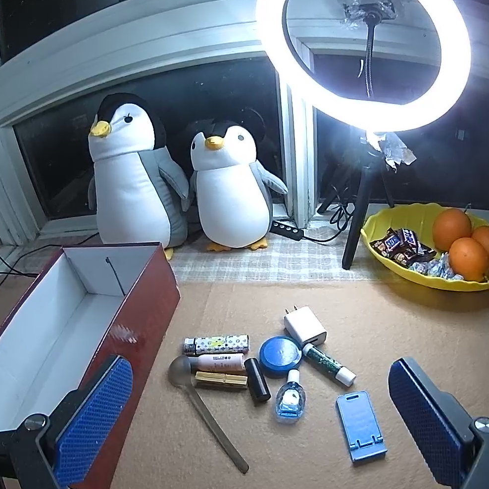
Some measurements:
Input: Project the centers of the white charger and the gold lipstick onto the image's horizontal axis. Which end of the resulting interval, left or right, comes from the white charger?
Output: Right.
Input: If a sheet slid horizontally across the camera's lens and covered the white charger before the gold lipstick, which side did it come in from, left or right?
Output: Right.
